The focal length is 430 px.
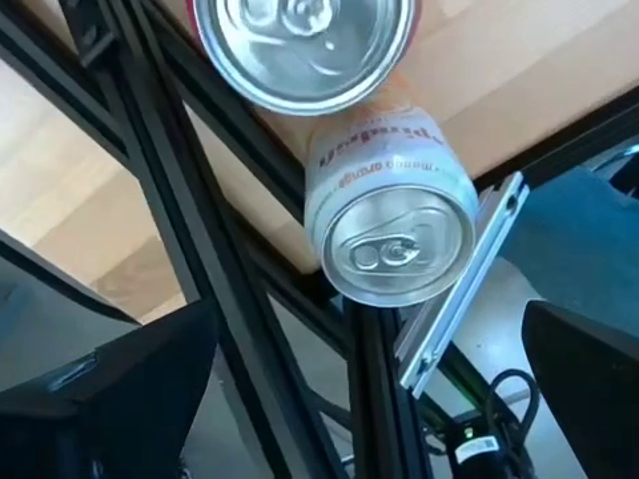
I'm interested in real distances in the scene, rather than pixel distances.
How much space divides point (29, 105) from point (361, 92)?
219mm

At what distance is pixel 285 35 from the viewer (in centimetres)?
11.8

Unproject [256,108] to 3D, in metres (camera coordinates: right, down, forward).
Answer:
(-0.037, -0.076, 0.250)

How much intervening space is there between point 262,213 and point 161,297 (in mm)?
127

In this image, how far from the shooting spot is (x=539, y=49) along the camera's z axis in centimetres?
22.6

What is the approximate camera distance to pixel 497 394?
41.8cm

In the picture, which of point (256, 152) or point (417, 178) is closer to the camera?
point (417, 178)

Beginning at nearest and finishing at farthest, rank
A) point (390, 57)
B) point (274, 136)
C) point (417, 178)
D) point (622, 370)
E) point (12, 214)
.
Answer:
point (622, 370) → point (390, 57) → point (417, 178) → point (274, 136) → point (12, 214)

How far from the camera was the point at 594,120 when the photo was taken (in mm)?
250

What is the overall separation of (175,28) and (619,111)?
0.250m

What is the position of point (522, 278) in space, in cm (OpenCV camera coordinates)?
(15.6, 3.0, 33.0)

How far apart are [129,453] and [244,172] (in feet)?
0.729

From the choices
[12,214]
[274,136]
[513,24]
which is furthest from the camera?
[12,214]

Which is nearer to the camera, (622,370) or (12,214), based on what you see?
(622,370)

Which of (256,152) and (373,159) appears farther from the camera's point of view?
(256,152)

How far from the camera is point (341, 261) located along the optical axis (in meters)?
0.162

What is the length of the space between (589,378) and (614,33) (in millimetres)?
217

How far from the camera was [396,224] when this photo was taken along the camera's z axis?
152 mm

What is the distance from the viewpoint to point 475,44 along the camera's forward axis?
0.737 ft

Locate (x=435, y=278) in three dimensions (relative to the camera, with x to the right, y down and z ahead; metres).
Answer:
(0.045, 0.015, 0.168)

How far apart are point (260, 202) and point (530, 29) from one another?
0.603 feet

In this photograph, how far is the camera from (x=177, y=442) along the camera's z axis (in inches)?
3.35

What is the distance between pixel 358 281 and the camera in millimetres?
168
